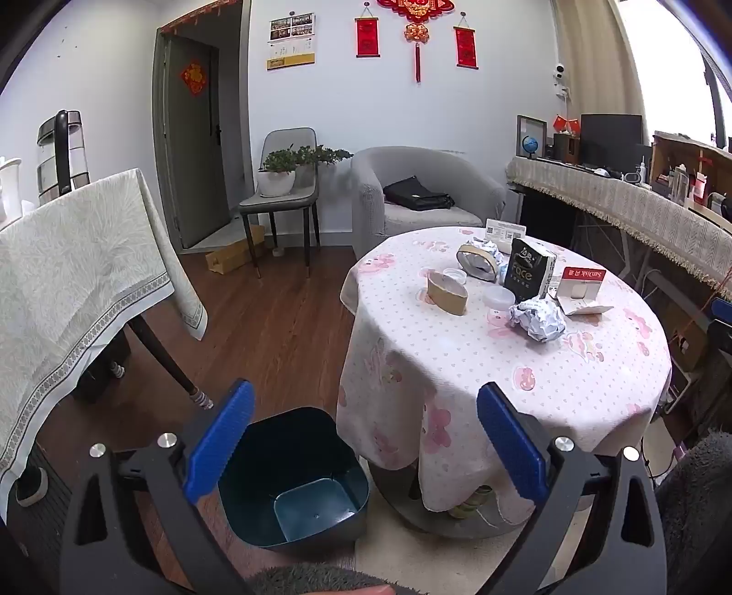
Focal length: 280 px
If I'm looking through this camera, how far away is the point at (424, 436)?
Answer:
That's 0.237 m.
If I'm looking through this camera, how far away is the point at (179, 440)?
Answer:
That's 0.065 m.
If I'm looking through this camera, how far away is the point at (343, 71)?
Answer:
That's 1.295 m.
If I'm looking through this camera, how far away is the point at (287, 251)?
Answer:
That's 1.871 m.
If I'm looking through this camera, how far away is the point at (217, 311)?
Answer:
That's 1.248 m.
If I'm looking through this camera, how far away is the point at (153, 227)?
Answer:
That's 0.456 m.
